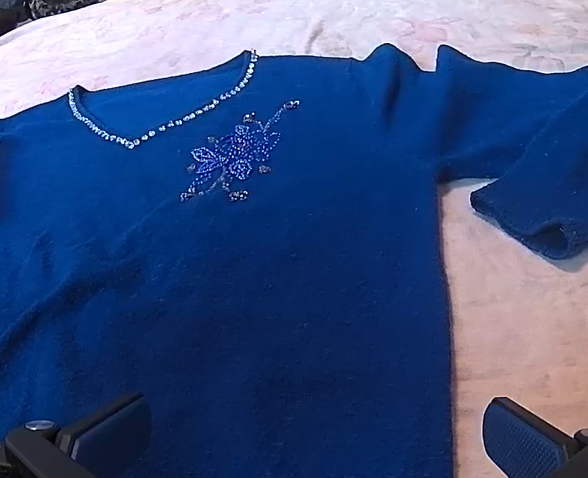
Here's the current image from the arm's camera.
(1) Need depth of pixel (355, 231) from the camera. Roughly is fine.
Solution: Approximately 26 cm
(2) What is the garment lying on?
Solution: It is lying on a pale pink and cream patterned cloth.
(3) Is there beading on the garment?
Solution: Yes, there is.
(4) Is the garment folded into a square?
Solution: No, it's spread out.
(5) Along the viewing direction, how far away is the dark blue V-neck sweater at (205, 284)? Roughly is fine.
Solution: Approximately 25 cm
(6) Looking at this photo, what's the depth of pixel (573, 365)? Roughly is fine.
Solution: Approximately 18 cm
